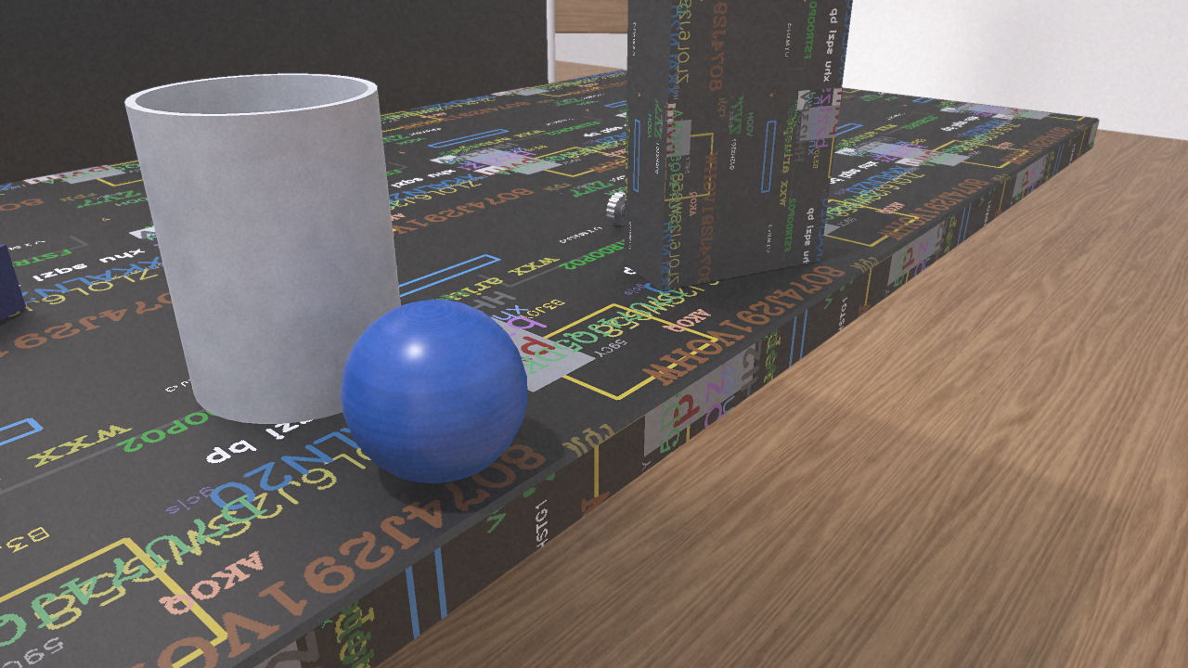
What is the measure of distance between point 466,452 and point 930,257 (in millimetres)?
369

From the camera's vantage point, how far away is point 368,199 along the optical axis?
0.29 metres

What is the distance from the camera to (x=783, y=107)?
1.292ft

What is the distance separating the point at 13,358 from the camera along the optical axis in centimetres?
34.4

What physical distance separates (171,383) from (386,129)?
0.45m

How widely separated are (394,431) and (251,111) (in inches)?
6.34

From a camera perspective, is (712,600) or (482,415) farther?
(712,600)

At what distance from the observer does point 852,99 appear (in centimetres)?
85.8

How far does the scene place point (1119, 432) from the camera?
5.439 feet

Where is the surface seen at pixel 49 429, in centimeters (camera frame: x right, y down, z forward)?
(-19.1, 3.3, 29.6)

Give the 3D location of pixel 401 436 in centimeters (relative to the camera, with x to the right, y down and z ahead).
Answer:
(-5.4, 2.9, 23.7)

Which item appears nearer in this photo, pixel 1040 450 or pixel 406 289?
pixel 406 289

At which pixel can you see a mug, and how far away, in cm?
(269, 233), 26.9 cm

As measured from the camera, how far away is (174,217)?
27.1 centimetres

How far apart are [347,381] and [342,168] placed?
7.5 centimetres

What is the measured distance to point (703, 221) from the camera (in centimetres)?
40.0

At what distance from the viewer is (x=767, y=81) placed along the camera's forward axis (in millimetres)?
384

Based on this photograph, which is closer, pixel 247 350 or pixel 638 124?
pixel 247 350
